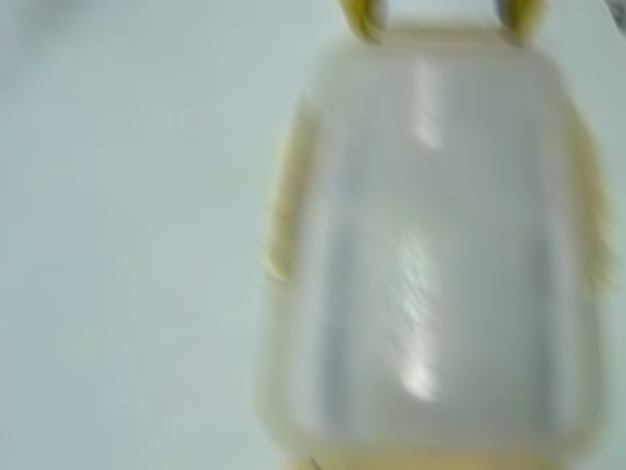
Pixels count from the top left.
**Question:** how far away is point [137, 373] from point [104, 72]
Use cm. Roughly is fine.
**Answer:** roughly 31 cm

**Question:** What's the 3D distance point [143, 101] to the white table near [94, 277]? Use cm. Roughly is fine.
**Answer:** roughly 16 cm

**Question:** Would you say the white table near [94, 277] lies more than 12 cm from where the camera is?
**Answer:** yep

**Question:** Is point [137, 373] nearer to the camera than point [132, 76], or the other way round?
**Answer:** point [137, 373]

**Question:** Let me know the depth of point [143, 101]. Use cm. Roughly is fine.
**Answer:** roughly 34 cm

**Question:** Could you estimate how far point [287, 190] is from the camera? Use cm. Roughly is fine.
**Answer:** roughly 14 cm

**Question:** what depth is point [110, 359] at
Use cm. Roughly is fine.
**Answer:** roughly 25 cm

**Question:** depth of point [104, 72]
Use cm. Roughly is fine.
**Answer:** roughly 39 cm

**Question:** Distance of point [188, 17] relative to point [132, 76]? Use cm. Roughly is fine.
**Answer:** roughly 8 cm

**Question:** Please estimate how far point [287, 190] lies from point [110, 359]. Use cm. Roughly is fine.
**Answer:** roughly 19 cm

